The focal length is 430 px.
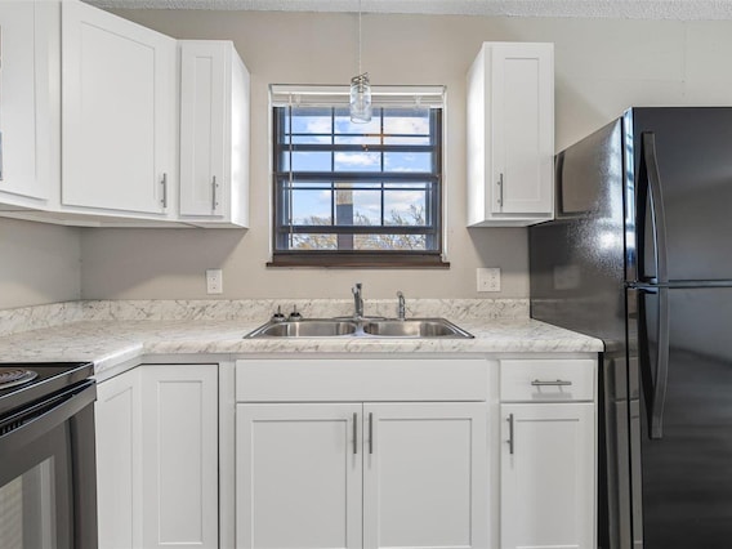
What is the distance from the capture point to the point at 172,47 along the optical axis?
1.86 m

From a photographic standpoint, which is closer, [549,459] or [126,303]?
[549,459]

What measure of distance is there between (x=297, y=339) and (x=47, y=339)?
94 centimetres

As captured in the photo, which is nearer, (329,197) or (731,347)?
(731,347)

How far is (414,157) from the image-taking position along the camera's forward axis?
2345 mm

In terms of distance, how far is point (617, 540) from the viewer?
1525 millimetres

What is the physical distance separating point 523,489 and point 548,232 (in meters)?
1.12

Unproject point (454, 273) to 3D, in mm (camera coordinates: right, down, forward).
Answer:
(462, -3, 2264)

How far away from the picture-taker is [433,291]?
226 centimetres

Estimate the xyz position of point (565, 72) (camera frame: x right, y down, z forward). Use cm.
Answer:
(104, -106, 227)

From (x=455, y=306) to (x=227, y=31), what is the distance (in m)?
1.83

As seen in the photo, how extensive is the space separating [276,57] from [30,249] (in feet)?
4.81

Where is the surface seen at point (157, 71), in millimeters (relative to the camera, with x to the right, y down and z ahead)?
(-885, -863, 1819)

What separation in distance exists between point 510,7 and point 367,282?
1.57 m

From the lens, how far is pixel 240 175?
2.06 meters

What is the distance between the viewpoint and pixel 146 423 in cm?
155

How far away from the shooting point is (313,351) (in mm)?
1570

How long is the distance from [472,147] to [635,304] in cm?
107

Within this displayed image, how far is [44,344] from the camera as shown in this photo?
4.94 feet

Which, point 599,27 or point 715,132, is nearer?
point 715,132

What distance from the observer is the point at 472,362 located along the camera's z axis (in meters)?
1.59
